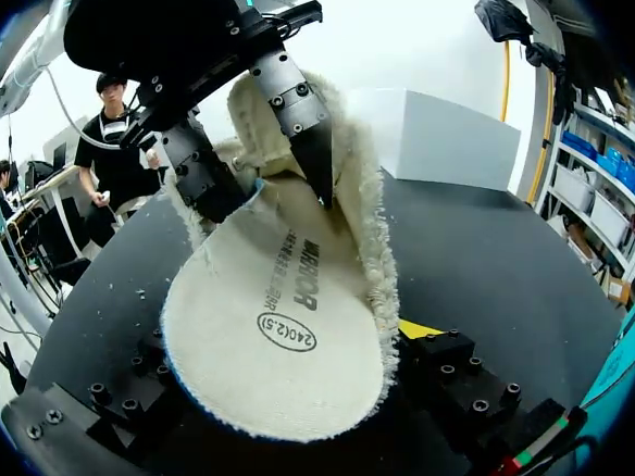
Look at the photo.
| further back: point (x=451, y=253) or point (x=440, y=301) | point (x=451, y=253) |
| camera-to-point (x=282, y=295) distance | 3.1 in |
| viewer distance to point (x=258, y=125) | 4.7 in |
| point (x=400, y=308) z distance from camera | 5.4 in |
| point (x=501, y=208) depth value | 11.3 in |
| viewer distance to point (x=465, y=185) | 13.8 in |
